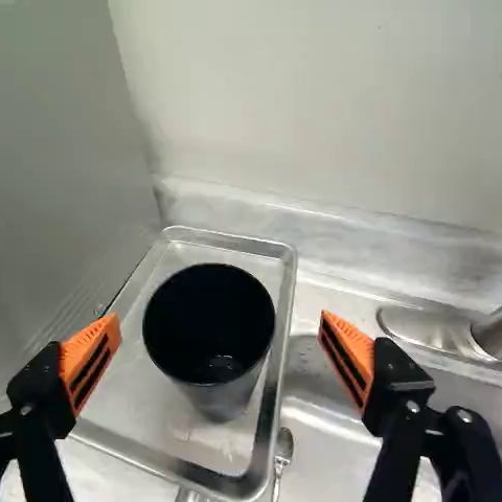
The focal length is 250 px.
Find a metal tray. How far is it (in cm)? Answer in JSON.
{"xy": [138, 418], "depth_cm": 27.0}
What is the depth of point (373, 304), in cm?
36.0
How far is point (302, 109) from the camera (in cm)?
29.3
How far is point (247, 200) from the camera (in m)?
0.384
